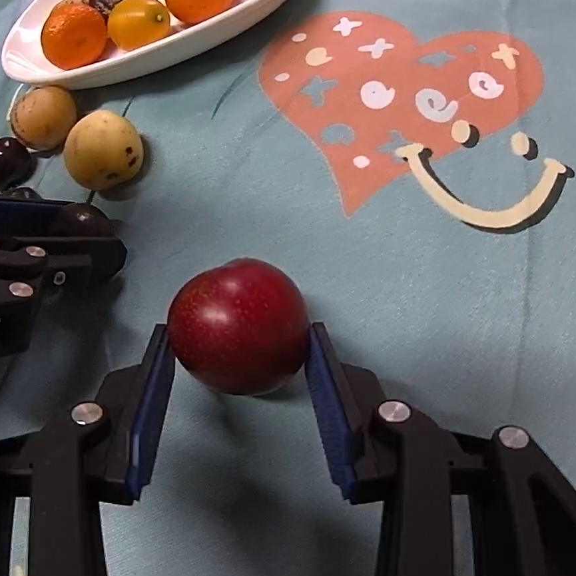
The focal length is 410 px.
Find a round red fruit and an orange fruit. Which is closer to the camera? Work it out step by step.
Round red fruit: at (238, 324), depth ~ 10.0 cm
Orange fruit: at (75, 29), depth ~ 22.1 cm
Depths: 10.0 < 22.1
Answer: round red fruit
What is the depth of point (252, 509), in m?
0.112
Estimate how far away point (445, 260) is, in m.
0.137
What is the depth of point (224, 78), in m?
0.213
